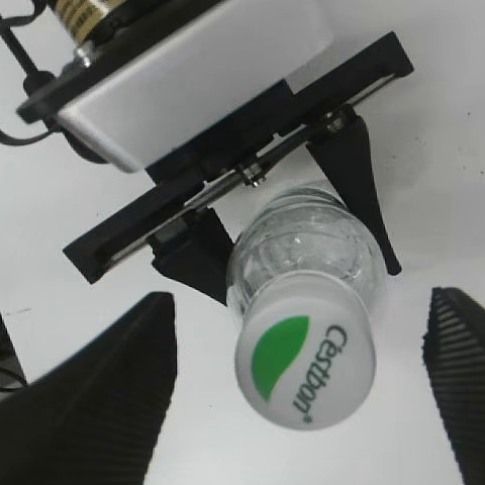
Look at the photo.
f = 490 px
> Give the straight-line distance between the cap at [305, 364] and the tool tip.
16 mm
